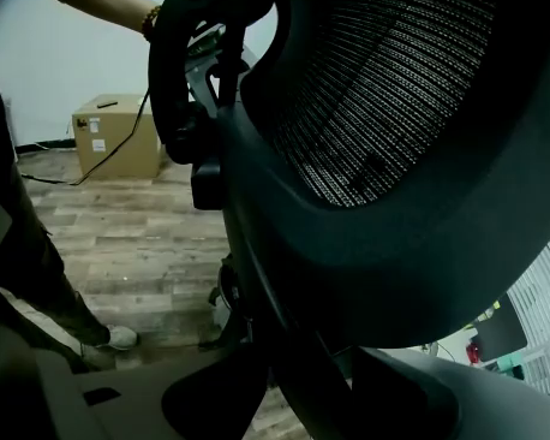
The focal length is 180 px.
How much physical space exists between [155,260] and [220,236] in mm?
454

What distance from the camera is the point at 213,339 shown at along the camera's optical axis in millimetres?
836

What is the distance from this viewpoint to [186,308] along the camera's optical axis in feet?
2.981

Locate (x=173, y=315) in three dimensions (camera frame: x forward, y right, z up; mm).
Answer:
(859, -569, -489)

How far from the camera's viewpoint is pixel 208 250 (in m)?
1.190

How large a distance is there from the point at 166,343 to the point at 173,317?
0.139 metres

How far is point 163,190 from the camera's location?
1.420m

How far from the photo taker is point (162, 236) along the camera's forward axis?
1155mm

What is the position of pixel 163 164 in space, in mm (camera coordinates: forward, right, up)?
(1628, -1042, 541)

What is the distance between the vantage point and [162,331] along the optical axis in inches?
30.94

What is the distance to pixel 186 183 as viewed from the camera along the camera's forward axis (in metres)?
1.543

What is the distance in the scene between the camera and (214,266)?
1.130 meters

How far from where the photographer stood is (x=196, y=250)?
3.823 feet

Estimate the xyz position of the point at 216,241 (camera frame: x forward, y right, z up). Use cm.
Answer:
(125.8, -40.7, -13.9)
